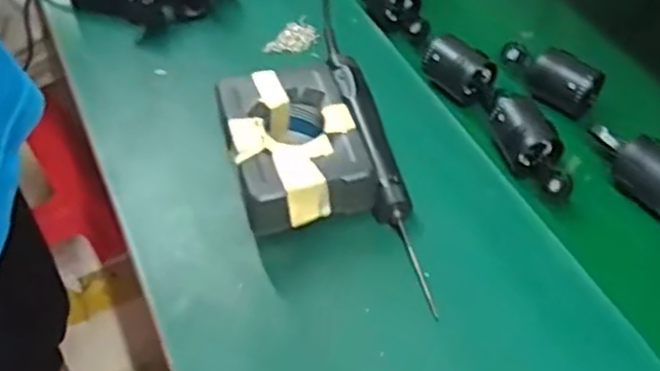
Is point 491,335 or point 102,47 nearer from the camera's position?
point 491,335

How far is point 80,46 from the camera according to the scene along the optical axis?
0.868m

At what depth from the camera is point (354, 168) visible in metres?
0.603

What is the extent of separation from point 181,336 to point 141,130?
25.0 centimetres

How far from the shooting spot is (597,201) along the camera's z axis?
0.672 meters

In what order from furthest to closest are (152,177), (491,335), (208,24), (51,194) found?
(51,194)
(208,24)
(152,177)
(491,335)

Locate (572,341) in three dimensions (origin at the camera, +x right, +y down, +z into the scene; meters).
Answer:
(0.196, 0.127, 0.553)

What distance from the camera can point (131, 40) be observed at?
2.846 feet

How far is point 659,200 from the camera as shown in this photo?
2.064 feet

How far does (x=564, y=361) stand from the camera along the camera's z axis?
54.1 centimetres

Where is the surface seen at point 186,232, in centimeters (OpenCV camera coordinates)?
(-12.7, 4.2, 64.1)

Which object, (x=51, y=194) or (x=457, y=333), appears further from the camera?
(x=51, y=194)

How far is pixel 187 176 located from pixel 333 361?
0.240 m

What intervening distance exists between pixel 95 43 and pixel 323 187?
1.411 ft

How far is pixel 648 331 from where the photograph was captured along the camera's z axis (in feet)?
2.040

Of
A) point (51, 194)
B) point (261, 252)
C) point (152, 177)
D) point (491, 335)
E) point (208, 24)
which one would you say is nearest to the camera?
point (491, 335)

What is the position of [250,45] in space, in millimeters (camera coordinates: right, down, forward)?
(-92, -163, 821)

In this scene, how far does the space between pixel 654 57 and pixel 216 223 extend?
95.2cm

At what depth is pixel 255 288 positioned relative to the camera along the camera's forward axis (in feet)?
1.990

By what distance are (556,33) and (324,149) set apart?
68.0 centimetres

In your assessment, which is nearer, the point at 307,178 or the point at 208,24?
the point at 307,178

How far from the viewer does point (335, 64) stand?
0.731m

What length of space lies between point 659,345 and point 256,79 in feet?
1.473
